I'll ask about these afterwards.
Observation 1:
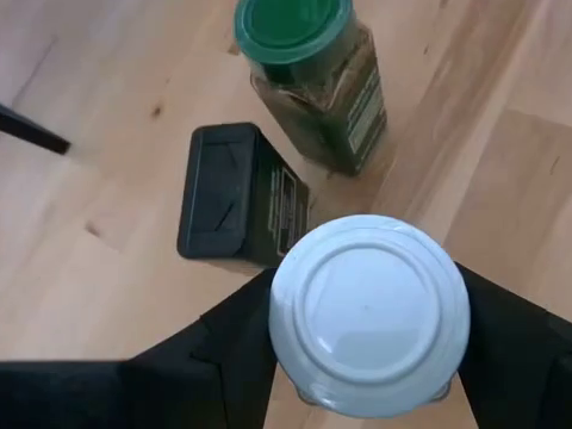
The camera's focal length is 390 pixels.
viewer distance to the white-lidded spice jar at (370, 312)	8.1 centimetres
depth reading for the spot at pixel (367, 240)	8.8 centimetres
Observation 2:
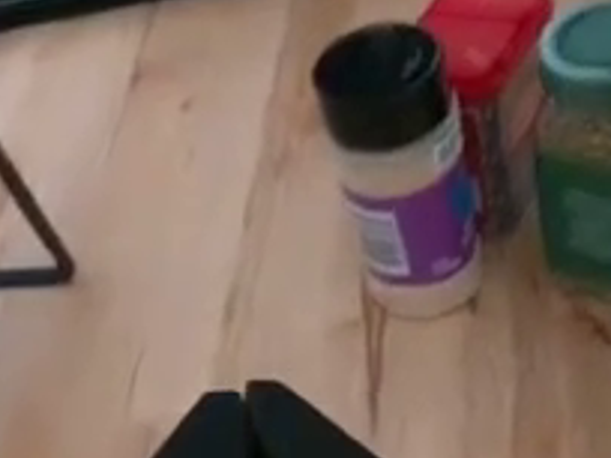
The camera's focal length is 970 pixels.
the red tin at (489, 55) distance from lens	37.2 centimetres
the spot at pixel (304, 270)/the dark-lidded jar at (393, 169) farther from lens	the spot at pixel (304, 270)
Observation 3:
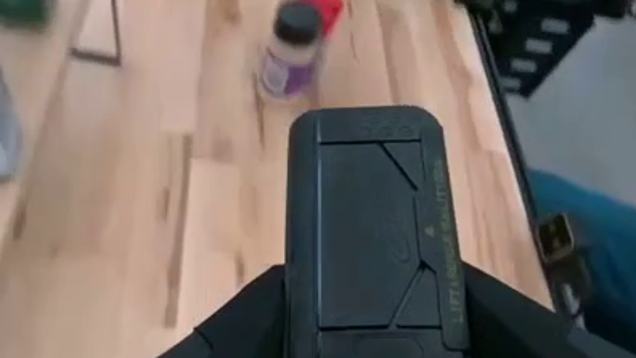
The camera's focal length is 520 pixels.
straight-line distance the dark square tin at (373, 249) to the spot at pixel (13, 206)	25.9 centimetres
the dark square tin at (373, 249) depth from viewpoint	9.3 centimetres
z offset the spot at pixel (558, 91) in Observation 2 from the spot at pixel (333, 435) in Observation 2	23.1 centimetres
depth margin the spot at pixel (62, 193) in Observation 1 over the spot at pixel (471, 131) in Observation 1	8.7 centimetres
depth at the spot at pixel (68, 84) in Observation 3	50.8 centimetres
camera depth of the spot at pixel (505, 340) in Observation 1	6.5 centimetres
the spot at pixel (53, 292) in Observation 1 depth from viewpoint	27.7 centimetres
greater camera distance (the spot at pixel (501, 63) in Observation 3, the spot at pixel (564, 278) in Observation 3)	the spot at pixel (501, 63) in Observation 3
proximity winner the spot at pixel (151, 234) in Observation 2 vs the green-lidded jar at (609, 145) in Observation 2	the green-lidded jar at (609, 145) in Observation 2
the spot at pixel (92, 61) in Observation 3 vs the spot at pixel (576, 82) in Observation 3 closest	the spot at pixel (92, 61) in Observation 3
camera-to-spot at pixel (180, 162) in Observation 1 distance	27.1 centimetres
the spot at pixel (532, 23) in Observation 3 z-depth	92.1 centimetres
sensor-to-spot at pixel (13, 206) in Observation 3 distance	28.2 centimetres
